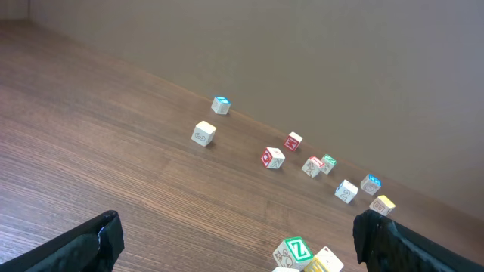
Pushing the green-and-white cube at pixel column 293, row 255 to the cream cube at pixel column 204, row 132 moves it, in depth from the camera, farther
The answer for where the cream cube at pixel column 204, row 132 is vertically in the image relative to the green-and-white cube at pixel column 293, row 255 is up.
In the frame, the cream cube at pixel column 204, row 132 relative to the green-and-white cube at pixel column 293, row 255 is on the left.
